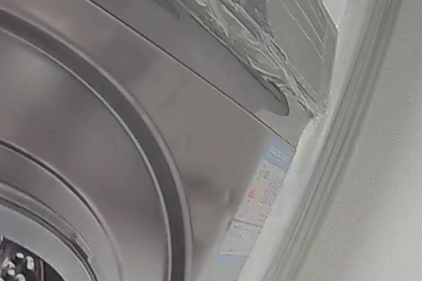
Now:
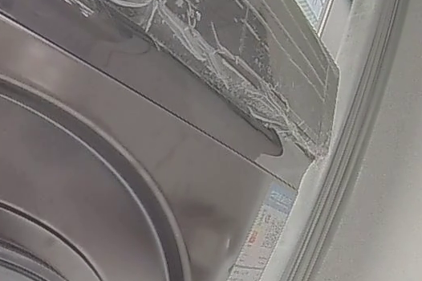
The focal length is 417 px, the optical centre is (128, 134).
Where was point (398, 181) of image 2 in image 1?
[394, 155]
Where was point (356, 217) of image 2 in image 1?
[352, 191]
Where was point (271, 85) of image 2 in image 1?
[270, 36]
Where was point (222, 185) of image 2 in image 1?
[222, 137]
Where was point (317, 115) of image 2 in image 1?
[315, 73]
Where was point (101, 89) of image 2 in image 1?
[105, 28]
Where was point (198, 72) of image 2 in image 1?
[200, 18]
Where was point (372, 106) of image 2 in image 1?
[370, 80]
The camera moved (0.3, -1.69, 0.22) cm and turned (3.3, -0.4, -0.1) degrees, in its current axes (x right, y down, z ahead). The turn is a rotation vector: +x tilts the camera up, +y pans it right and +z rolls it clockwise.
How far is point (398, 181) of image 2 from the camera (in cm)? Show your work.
In image 1: (394, 155)
Lens distortion: too large to triangulate
Estimated depth ≈ 199.4 cm
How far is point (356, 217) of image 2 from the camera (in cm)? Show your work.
In image 1: (352, 191)
Lens distortion: too large to triangulate
Estimated depth ≈ 208.8 cm
